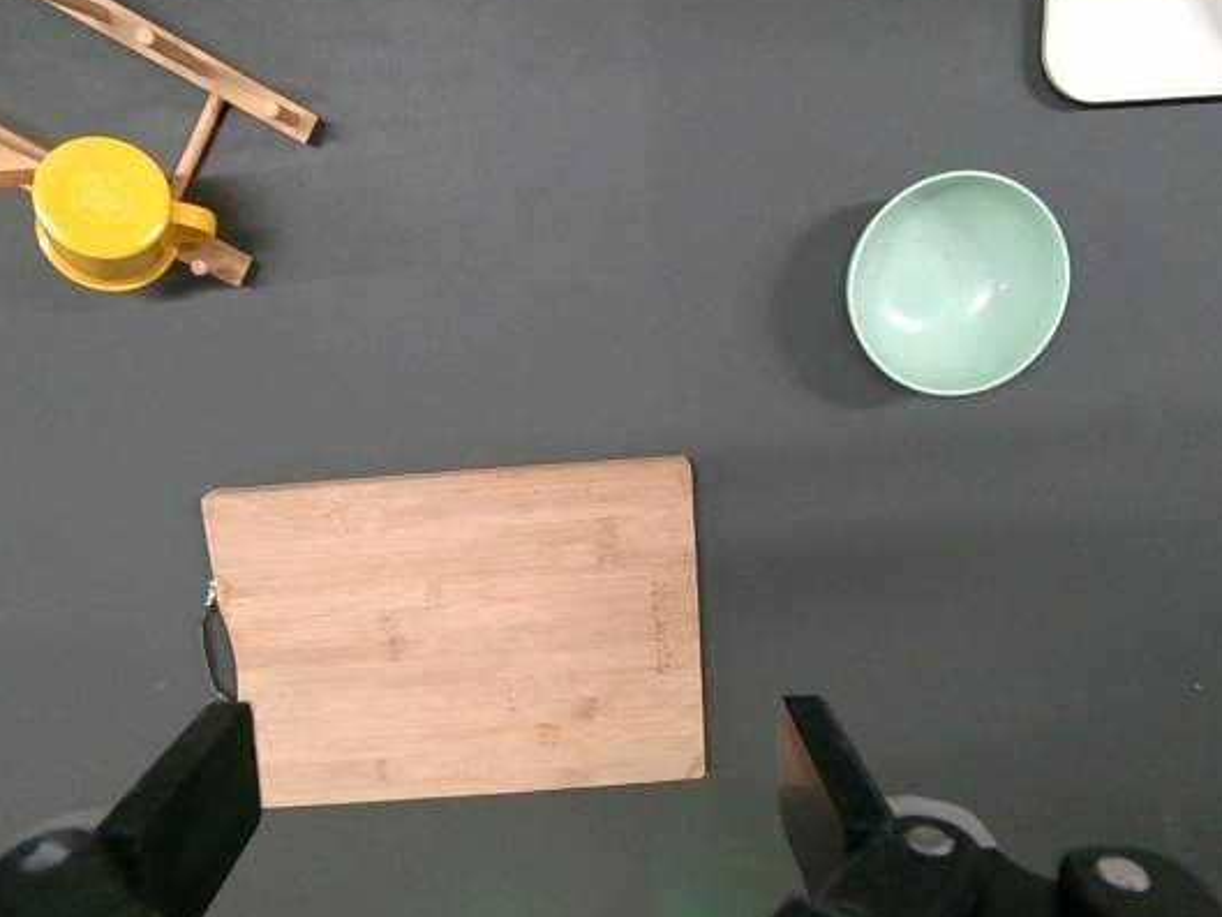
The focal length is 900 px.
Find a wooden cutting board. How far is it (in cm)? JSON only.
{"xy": [465, 629], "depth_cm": 61.9}
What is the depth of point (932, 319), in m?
0.58
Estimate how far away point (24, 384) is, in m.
0.60
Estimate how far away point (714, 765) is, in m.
0.66
